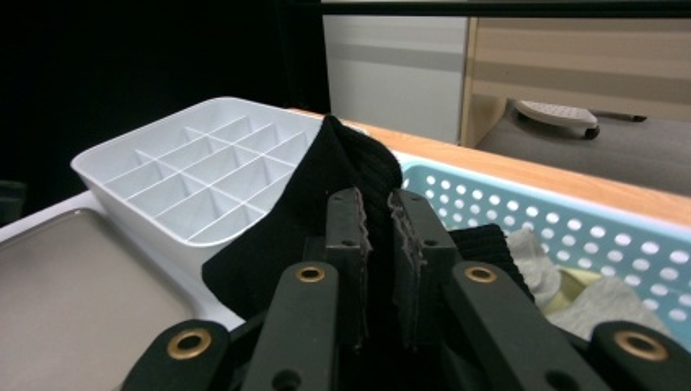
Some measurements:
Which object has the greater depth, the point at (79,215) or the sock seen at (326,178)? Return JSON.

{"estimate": "point at (79,215)"}

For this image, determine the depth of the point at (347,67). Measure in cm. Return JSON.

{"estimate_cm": 171.2}

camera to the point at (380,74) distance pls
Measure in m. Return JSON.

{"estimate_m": 1.633}

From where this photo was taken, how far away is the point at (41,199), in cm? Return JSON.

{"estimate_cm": 97.2}

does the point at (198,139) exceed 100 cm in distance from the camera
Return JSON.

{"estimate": false}

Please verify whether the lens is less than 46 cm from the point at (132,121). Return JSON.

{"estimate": false}

